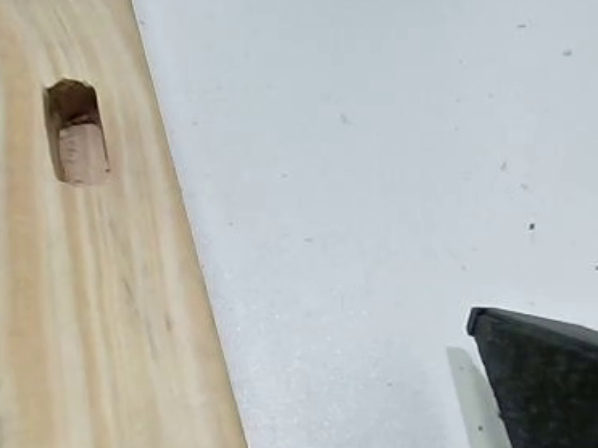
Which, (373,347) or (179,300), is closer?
(179,300)

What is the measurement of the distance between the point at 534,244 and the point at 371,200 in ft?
0.14

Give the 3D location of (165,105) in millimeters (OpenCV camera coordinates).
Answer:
(-38, -33, 139)

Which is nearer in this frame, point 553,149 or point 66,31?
point 66,31

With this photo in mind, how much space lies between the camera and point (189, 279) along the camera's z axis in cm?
8.6

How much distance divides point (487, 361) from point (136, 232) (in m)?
0.07

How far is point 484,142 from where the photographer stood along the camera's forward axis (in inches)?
5.91

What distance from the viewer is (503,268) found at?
12.8 centimetres

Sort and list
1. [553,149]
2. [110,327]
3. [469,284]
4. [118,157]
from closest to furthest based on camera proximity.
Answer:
[110,327] → [118,157] → [469,284] → [553,149]

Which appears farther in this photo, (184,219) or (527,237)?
(527,237)

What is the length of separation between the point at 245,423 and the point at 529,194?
3.88 inches

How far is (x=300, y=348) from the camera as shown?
0.344ft

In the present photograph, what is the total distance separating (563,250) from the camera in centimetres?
13.5

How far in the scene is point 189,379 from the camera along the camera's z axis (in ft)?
0.24

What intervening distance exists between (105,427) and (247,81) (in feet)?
0.36

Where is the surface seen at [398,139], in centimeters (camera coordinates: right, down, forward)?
(2.7, -2.3, 14.5)

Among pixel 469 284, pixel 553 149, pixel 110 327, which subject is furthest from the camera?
pixel 553 149

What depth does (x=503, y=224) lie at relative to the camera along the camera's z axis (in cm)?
13.5

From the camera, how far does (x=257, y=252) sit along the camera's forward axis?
11.6 centimetres

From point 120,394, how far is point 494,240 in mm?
100

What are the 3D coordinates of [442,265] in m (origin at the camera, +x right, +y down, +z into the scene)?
(0.034, 0.010, 0.124)

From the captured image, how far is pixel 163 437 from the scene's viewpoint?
68mm

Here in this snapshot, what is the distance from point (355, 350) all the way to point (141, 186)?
57 millimetres
